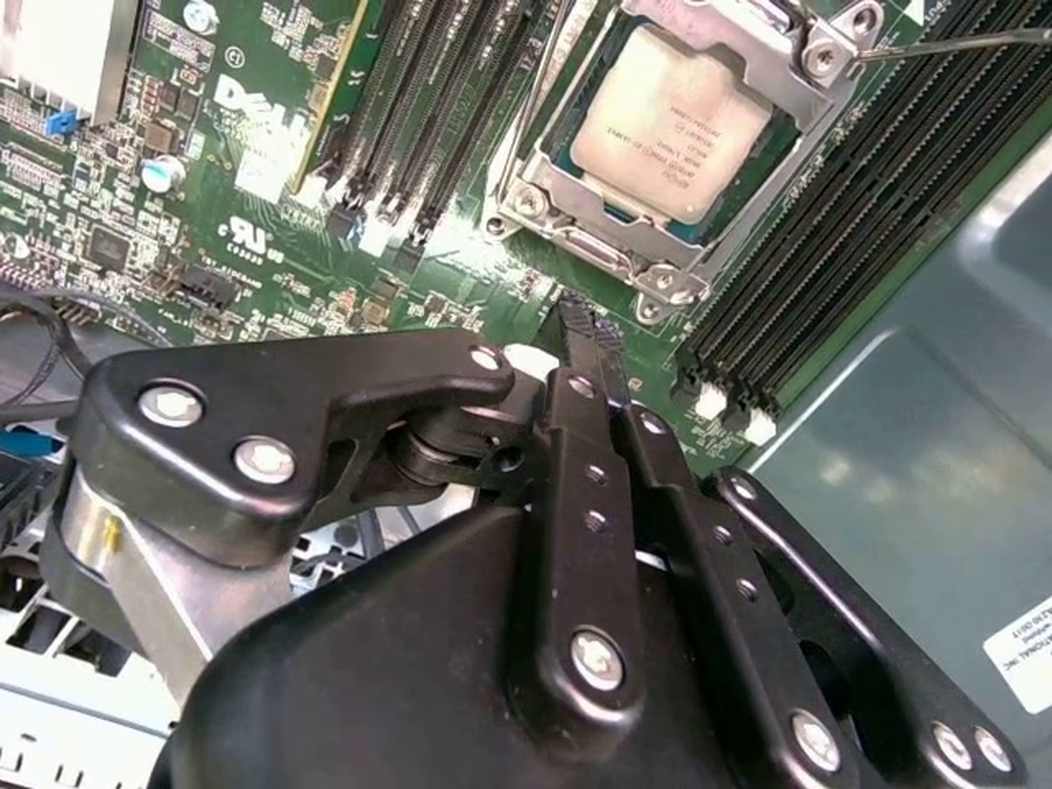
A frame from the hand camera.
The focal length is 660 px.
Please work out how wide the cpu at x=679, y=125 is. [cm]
about 4.4 cm
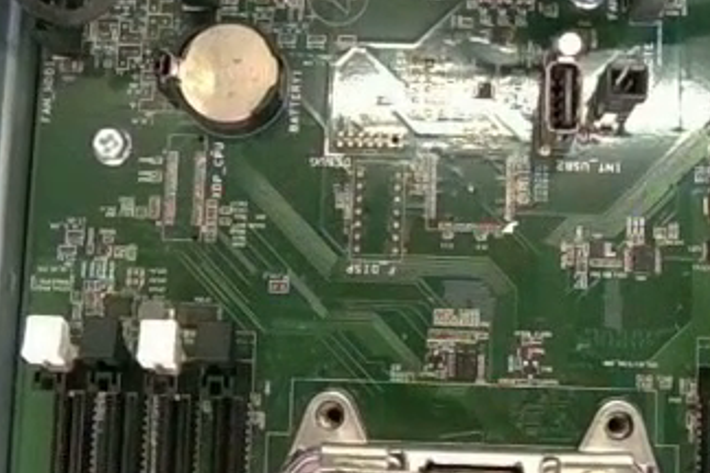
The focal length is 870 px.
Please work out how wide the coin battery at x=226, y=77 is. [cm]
about 2.2 cm
